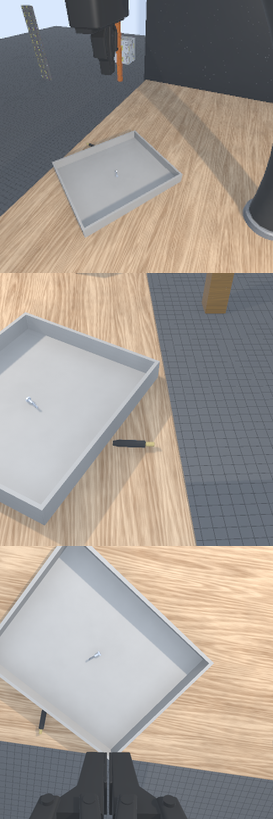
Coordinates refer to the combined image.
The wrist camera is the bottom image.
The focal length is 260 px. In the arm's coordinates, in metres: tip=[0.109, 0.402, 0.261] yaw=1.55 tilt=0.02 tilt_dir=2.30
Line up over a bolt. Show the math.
Bolt: at (95, 655)
Going straight down, the gripper lands at: (105, 650)
Gap right in the picture ~ -0.014 m
Gap up in the picture ~ -0.006 m
Picture right, in the arm's axes = (cos(yaw), sin(yaw)) = (cos(1.55), sin(1.55)) = (0.021, 1.000)
Picture up, in the arm's axes = (-sin(yaw), cos(yaw)) = (-1.000, 0.021)
Move = gap right * picture right + gap up * picture up = -0.014 * (0.021, 1.000) + (-0.006) * (-1.000, 0.021) = (0.006, -0.014) m
Goal = tip + move = (0.109, 0.402) + (0.006, -0.014) = (0.115, 0.388) m
Length of the move = sqrt(0.006**2 + (-0.014)**2) = 0.015 m
Lined up before moving (within 0.02 m)? 0.015 < 0.02, so yes
